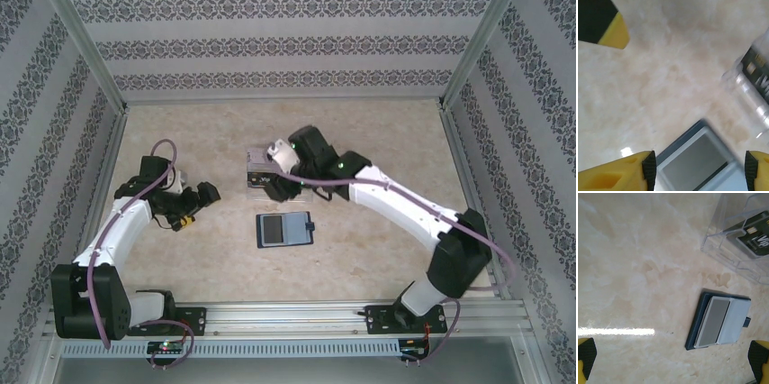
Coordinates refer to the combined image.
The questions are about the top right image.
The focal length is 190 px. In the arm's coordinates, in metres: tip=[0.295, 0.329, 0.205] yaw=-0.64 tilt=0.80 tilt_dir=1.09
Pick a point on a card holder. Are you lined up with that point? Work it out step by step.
Card holder: pixel (695, 163)
Going straight down, the gripper lands at: (721, 157)
Offset right in the image ≈ -0.037 m
Offset up in the image ≈ -0.009 m
Image right, in the arm's axes = (cos(yaw), sin(yaw)) = (cos(-0.64), sin(-0.64)) = (0.802, -0.597)
Image up, in the arm's axes = (-sin(yaw), cos(yaw)) = (0.597, 0.802)
Move = offset right × image right + offset up × image up = -0.037 × (0.802, -0.597) + (-0.009) × (0.597, 0.802) = (-0.035, 0.015) m
Goal = tip + move = (0.295, 0.329) + (-0.035, 0.015) = (0.260, 0.344) m
Length of the move = √((-0.035)² + 0.015²) = 0.038 m
Lined up (within 0.02 m)? 0.038 ≥ 0.02, so no
